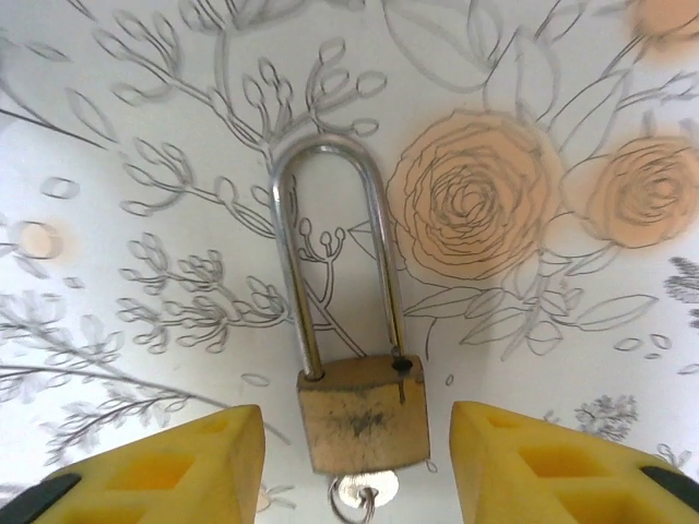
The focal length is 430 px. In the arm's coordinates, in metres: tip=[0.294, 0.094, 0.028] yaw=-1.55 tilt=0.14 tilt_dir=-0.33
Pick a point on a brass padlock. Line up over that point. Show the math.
Brass padlock: at (363, 404)
Where the gripper would land: (356, 410)
Offset right in the image ≈ 0.001 m
Offset up in the image ≈ 0.001 m
Image right, in the arm's axes = (cos(yaw), sin(yaw)) = (cos(-1.55), sin(-1.55)) = (0.021, -1.000)
Image up, in the arm's axes = (-sin(yaw), cos(yaw)) = (1.000, 0.021)
Move = offset right × image right + offset up × image up = 0.001 × (0.021, -1.000) + 0.001 × (1.000, 0.021) = (0.001, -0.001) m
Target = tip + move = (0.294, 0.094) + (0.001, -0.001) = (0.295, 0.093) m
Length of the move = √(0.001² + (-0.001)²) = 0.001 m
Lined up to begin with (within 0.02 m)? 0.001 < 0.02, so yes
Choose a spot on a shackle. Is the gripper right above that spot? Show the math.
Shackle: at (333, 144)
Where the gripper would land: (356, 410)
Offset right in the image ≈ -0.004 m
Offset up in the image ≈ 0.058 m
Image right, in the arm's axes = (cos(yaw), sin(yaw)) = (cos(-1.55), sin(-1.55)) = (0.021, -1.000)
Image up, in the arm's axes = (-sin(yaw), cos(yaw)) = (1.000, 0.021)
Move = offset right × image right + offset up × image up = -0.004 × (0.021, -1.000) + 0.058 × (1.000, 0.021) = (0.058, 0.005) m
Target = tip + move = (0.294, 0.094) + (0.058, 0.005) = (0.352, 0.099) m
Length of the move = √(0.058² + 0.005²) = 0.058 m
Lined up (within 0.02 m)? 0.058 ≥ 0.02, so no
